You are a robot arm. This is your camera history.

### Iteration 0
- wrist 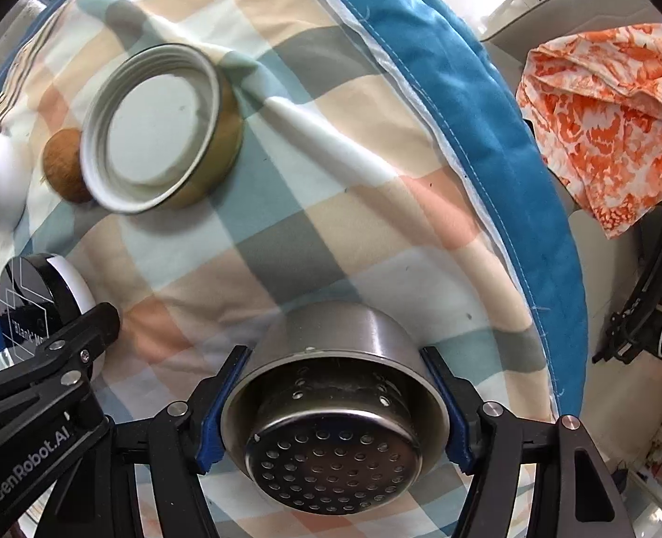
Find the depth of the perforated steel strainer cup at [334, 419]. ~6.3 cm.
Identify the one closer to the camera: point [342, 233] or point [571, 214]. Point [342, 233].

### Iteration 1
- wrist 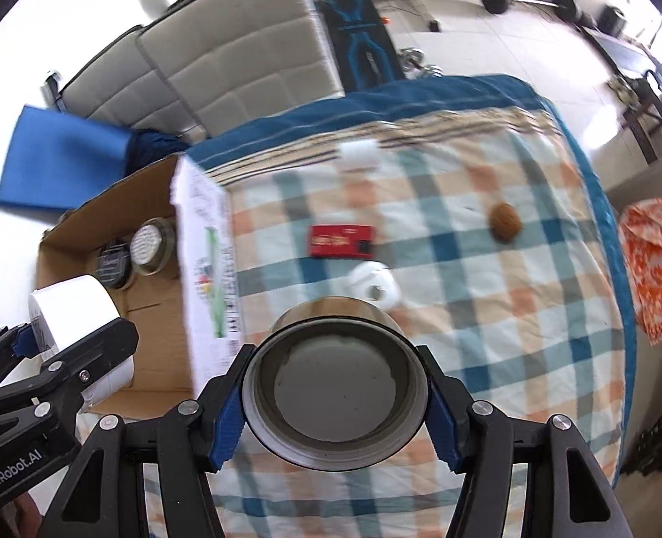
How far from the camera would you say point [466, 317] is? ~27.6 cm.
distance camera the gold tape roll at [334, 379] ~9.1 cm.

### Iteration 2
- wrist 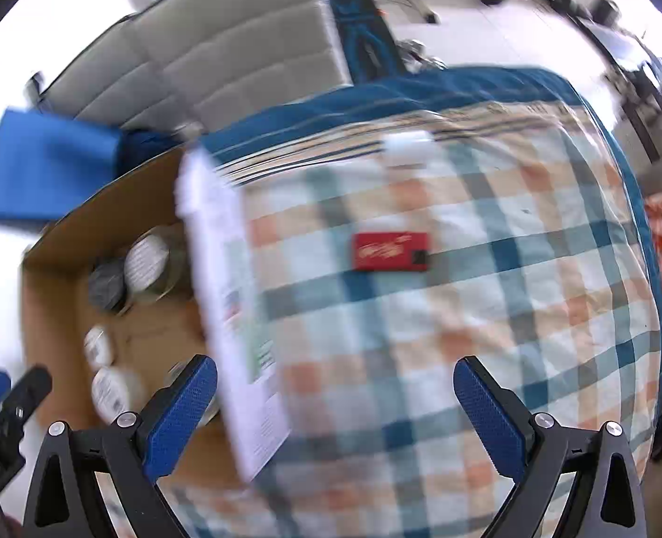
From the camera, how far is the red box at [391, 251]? ~25.6 cm.
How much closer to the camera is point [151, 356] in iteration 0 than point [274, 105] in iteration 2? 54.2 cm.
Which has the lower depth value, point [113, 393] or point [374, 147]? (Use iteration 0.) Point [374, 147].

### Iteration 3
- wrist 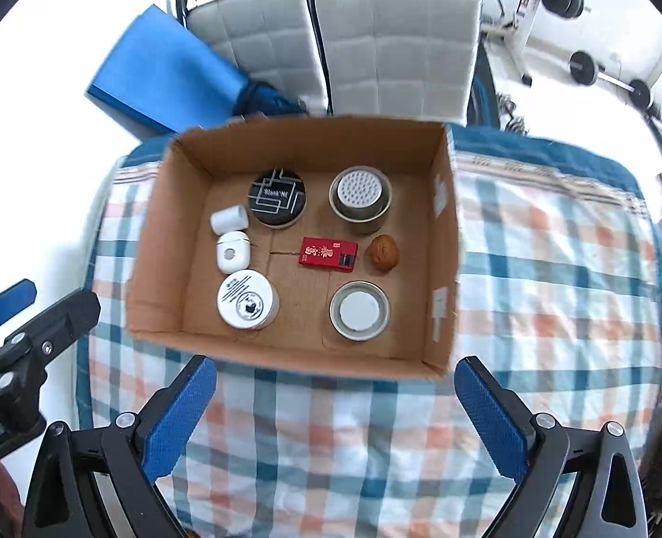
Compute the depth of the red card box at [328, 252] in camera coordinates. ~34.8 cm.
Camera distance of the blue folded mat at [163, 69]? ~49.8 cm.
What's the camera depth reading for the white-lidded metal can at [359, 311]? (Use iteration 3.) ~31.0 cm.
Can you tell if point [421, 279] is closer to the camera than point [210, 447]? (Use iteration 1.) No.
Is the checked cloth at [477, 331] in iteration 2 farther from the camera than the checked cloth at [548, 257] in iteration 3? No.
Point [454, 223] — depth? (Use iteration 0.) ~9.1 cm.
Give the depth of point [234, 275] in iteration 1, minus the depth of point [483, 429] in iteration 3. 24.4 cm.
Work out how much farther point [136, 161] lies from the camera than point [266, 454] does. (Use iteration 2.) ~44.8 cm.
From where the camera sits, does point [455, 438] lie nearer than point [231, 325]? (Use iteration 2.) No.
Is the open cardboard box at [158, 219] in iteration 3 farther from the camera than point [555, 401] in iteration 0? Yes.
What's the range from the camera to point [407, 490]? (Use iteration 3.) ~27.3 cm.
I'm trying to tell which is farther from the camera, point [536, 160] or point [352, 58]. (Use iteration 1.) Point [352, 58].
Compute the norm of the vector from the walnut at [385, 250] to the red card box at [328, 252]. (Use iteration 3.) ~6.9 cm.
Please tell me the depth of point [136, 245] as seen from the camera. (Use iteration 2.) ~23.4 cm.
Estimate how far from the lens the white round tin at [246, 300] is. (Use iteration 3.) ~31.6 cm.
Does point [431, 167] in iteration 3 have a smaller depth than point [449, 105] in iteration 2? No.
